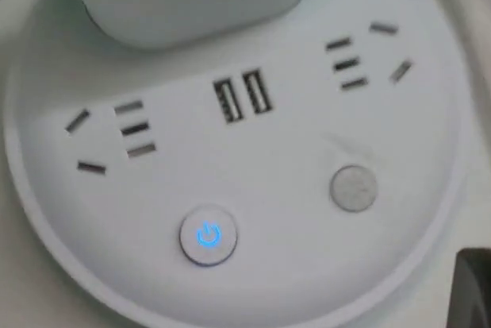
the blue-lit power button at pixel (209,235) est. width	16 mm
the grey button at pixel (352,187) width estimate	14 mm
camera range to the blue-lit power button at pixel (209,235)	199 mm
